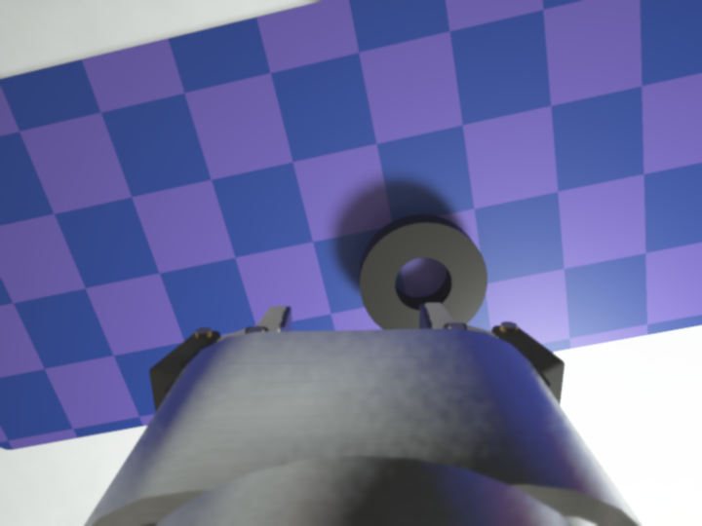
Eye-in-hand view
Prompt: Depth of the point at (446, 295) from the viewer?
Response: approximately 29.0 cm

Prompt: Which is farther from the spot the photo was taken from, the point at (671, 220) or the point at (55, 422)?
Response: the point at (55, 422)

Prompt: Distance from the point at (307, 296) to the point at (446, 295)?
Response: approximately 8.2 cm

Prompt: In three-dimensional space, how far apart are the point at (139, 430) and the point at (55, 422)?
Response: approximately 5.6 cm

